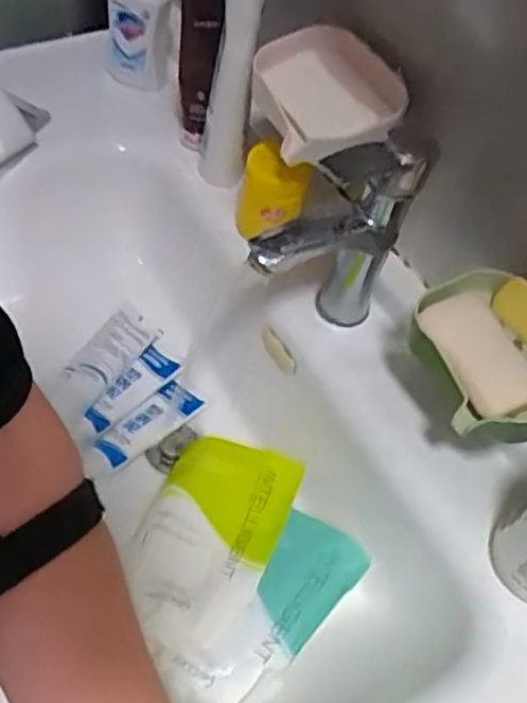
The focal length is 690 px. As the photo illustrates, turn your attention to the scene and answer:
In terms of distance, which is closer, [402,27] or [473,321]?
[473,321]

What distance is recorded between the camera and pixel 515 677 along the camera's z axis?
0.534 meters

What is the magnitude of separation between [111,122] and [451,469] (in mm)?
509

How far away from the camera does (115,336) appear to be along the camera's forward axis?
0.715 metres

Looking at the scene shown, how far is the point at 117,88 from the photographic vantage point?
79.6 cm

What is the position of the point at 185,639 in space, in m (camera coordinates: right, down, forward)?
(-0.066, 0.242, 0.556)

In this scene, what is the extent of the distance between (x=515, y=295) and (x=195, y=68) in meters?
0.372

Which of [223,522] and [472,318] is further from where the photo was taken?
[223,522]

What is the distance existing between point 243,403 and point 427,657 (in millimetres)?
285

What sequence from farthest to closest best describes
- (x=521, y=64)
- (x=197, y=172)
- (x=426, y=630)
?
(x=197, y=172) → (x=426, y=630) → (x=521, y=64)

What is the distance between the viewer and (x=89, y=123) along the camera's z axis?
77.5 cm

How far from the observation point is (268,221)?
688 mm

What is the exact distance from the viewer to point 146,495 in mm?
670

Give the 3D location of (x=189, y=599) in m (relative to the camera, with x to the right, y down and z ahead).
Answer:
(-0.065, 0.216, 0.580)

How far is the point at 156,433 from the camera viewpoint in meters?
0.688

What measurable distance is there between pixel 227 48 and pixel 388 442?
1.237 feet

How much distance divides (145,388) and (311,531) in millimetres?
233

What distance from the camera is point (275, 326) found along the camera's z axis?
67.5cm

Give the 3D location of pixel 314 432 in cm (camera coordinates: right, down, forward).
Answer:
(4.4, 7.7, 65.4)

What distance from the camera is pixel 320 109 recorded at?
0.592m

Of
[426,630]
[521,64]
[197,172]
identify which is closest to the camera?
[521,64]

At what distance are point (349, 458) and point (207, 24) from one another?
41.7cm

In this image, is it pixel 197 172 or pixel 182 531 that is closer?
pixel 182 531
